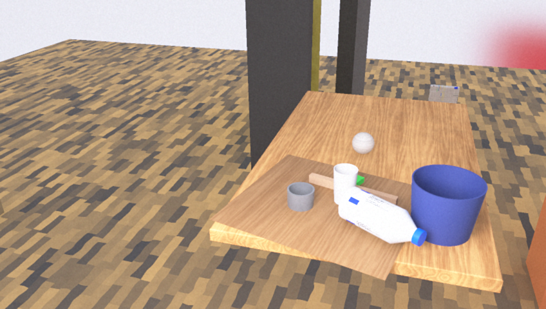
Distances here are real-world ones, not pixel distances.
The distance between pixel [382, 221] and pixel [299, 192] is 22.2 centimetres.
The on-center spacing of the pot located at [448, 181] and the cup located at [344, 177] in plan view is 20.4 centimetres.
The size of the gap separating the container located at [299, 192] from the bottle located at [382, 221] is 7.2 centimetres.
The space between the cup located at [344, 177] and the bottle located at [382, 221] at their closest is 2.4 centimetres.
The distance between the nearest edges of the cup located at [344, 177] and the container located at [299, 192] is 4.3 centimetres.
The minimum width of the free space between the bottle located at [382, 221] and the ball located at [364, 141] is 24.7 centimetres.
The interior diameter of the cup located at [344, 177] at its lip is 4.8 centimetres.
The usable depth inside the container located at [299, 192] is 3.3 centimetres.
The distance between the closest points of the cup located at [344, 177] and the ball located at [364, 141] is 19.3 centimetres.
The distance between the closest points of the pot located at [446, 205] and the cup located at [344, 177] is 11.5 centimetres.
